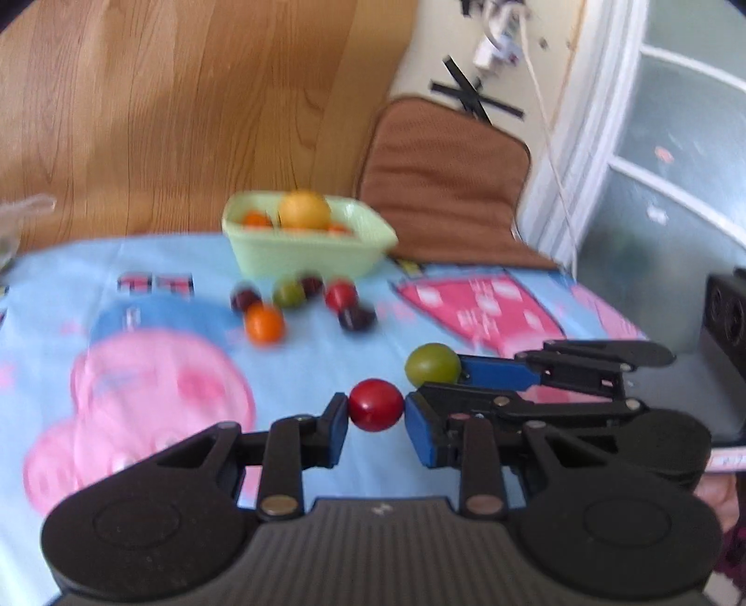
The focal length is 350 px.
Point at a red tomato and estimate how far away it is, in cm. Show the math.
Pixel: (375, 404)
Endpoints: (376, 378), (376, 432)
Apparent size = 432 - 378 = 54 px
Physical size ~ 2.3 cm
Distance = focal length * physical size / apparent size = 350 * 2.3 / 54 = 14.9 cm
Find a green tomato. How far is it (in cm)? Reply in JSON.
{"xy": [432, 364], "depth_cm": 17.6}
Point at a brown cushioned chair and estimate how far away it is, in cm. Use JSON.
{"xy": [443, 186], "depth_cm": 54.7}
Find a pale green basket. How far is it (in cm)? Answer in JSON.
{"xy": [307, 251], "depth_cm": 30.0}
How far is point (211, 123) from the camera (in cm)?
34.3
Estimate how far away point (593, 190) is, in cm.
55.4
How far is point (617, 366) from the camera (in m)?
0.156
